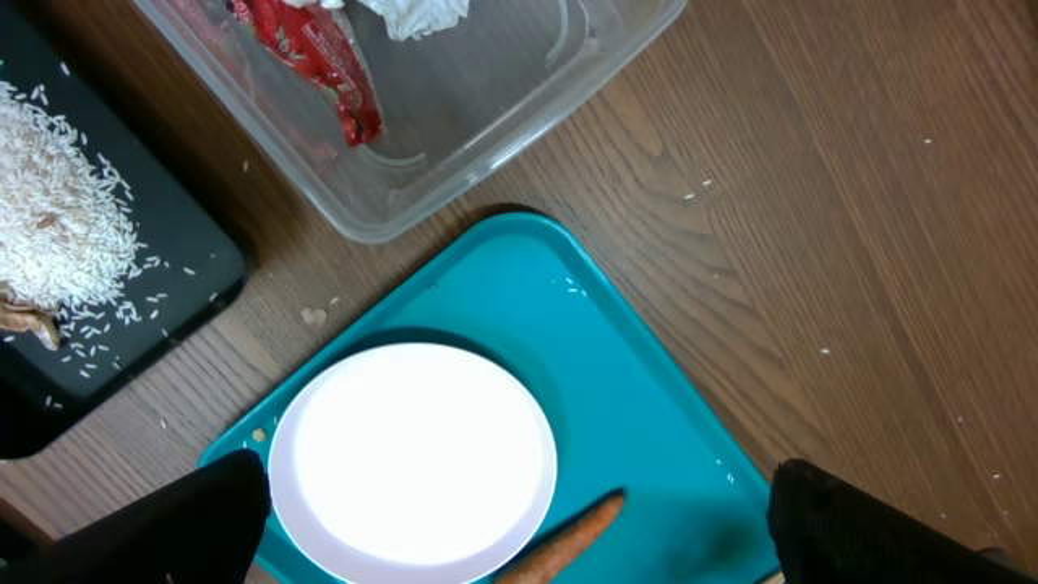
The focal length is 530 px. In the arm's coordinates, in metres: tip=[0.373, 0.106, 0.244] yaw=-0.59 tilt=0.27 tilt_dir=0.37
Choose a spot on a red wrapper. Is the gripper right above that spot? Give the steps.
Red wrapper: pixel (308, 38)
Spot straight below the gripper: (458, 257)
Offset right in the picture: about -0.075 m
Offset up in the picture: about 0.117 m
Picture right, in the arm's axes = (cos(yaw), sin(yaw)) = (cos(-0.59), sin(-0.59)) = (0.831, -0.556)
Picture up, in the arm's axes = (-sin(yaw), cos(yaw)) = (0.556, 0.831)
Move = offset right * picture right + offset up * picture up = -0.075 * (0.831, -0.556) + 0.117 * (0.556, 0.831) = (0.003, 0.139) m
New position = tip + move = (0.373, 0.106) + (0.003, 0.139) = (0.376, 0.245) m
Length of the move = sqrt(0.003^2 + 0.139^2) = 0.139 m
Lined up (within 0.02 m)? 0.139 >= 0.02, so no
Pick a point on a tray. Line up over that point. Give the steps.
Tray: pixel (513, 299)
Spot straight below the gripper: (458, 257)
Offset right in the picture: about 0.035 m
Offset up in the picture: about -0.029 m
Picture right, in the arm's axes = (cos(yaw), sin(yaw)) = (cos(-0.59), sin(-0.59)) = (0.831, -0.556)
Picture up, in the arm's axes = (-sin(yaw), cos(yaw)) = (0.556, 0.831)
Move = offset right * picture right + offset up * picture up = 0.035 * (0.831, -0.556) + (-0.029) * (0.556, 0.831) = (0.013, -0.044) m
New position = tip + move = (0.373, 0.106) + (0.013, -0.044) = (0.386, 0.062) m
Length of the move = sqrt(0.013^2 + (-0.044)^2) = 0.046 m
Already lined up (within 0.02 m)? 0.046 >= 0.02, so no
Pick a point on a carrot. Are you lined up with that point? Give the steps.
Carrot: pixel (560, 557)
Spot straight below the gripper: (458, 257)
Offset right in the picture: about 0.069 m
Offset up in the picture: about -0.218 m
Picture right, in the arm's axes = (cos(yaw), sin(yaw)) = (cos(-0.59), sin(-0.59)) = (0.831, -0.556)
Picture up, in the arm's axes = (-sin(yaw), cos(yaw)) = (0.556, 0.831)
Move = offset right * picture right + offset up * picture up = 0.069 * (0.831, -0.556) + (-0.218) * (0.556, 0.831) = (-0.064, -0.220) m
New position = tip + move = (0.373, 0.106) + (-0.064, -0.220) = (0.309, -0.114) m
Length of the move = sqrt((-0.064)^2 + (-0.220)^2) = 0.229 m
Lined up (within 0.02 m)? 0.229 >= 0.02, so no
